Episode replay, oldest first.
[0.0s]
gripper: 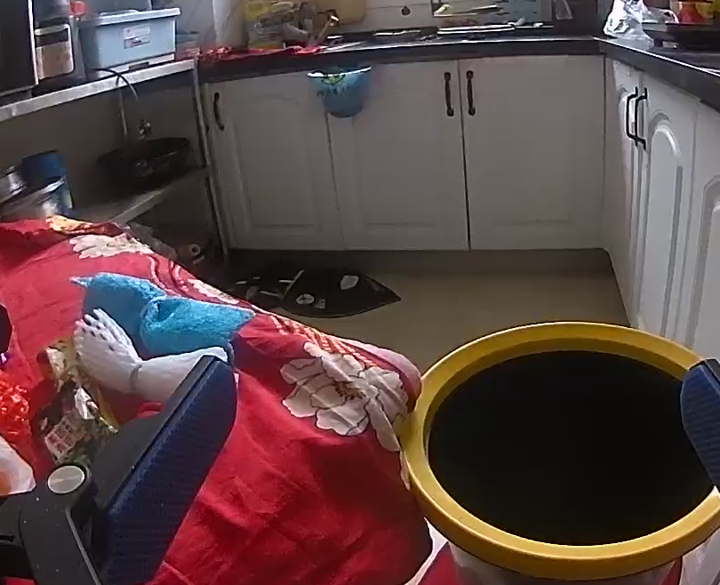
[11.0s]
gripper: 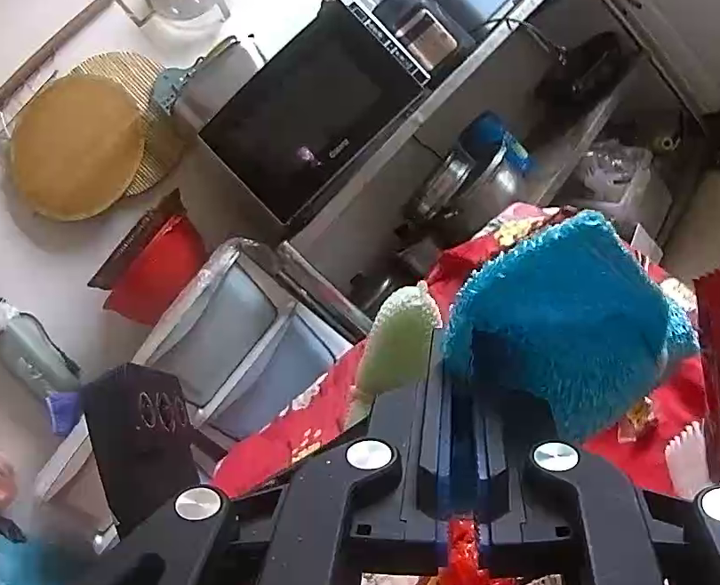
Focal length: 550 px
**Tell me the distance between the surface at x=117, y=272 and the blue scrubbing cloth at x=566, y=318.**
1.1 m

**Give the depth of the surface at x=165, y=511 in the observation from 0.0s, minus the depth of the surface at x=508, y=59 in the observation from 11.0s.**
-1.6 m

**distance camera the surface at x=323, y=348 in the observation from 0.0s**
0.4 m

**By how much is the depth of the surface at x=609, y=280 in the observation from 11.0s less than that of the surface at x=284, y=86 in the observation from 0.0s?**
1.5 m

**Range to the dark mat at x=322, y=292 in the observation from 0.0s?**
1.7 m

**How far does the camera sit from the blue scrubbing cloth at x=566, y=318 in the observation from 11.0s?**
0.1 m

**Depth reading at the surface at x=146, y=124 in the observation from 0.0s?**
1.8 m

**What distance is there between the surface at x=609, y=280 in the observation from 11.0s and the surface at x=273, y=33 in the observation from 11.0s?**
1.5 m

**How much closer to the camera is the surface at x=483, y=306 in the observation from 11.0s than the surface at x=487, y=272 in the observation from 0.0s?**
1.6 m

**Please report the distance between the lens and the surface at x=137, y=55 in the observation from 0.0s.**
1.4 m

